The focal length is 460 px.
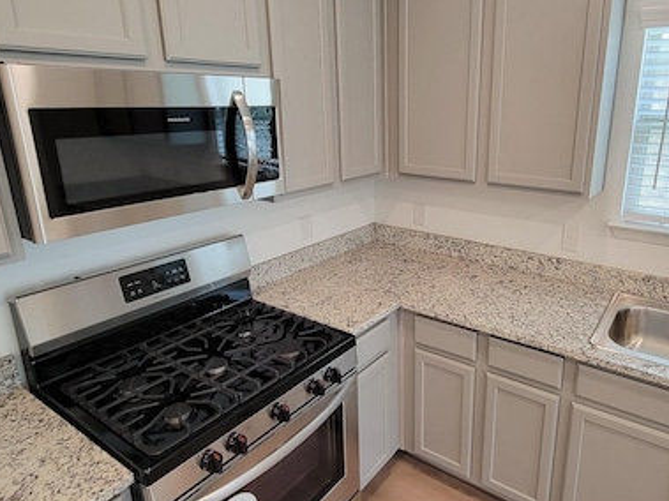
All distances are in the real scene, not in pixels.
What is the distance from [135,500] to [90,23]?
3.88 feet

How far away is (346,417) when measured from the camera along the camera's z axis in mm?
1788

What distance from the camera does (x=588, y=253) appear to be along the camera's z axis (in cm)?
196

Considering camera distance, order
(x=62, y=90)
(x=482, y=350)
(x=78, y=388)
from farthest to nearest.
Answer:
1. (x=482, y=350)
2. (x=78, y=388)
3. (x=62, y=90)

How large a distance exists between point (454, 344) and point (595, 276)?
0.73 m

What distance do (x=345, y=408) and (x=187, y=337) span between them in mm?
614

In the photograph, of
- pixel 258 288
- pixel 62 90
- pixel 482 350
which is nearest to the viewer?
pixel 62 90

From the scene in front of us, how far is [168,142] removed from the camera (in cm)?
144

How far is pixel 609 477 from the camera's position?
1.60 meters

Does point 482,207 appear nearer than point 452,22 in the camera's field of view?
No

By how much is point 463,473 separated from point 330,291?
1.01 m

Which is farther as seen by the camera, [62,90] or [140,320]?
[140,320]

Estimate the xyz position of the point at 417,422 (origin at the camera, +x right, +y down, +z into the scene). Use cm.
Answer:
(41, 80, 218)

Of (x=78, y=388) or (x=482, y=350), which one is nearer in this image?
(x=78, y=388)

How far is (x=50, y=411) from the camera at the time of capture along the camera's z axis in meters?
1.48

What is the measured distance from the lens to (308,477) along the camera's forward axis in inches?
67.1

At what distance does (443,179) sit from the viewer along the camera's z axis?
2114 mm

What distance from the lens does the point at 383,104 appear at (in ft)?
7.21

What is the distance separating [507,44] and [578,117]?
0.41 m

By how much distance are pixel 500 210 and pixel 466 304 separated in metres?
0.59

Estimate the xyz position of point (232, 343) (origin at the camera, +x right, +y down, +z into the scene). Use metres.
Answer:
(-0.33, 0.32, 1.74)

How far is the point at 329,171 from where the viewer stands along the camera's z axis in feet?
6.56

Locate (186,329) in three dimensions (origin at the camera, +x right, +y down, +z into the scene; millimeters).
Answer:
(-518, 281, 1857)
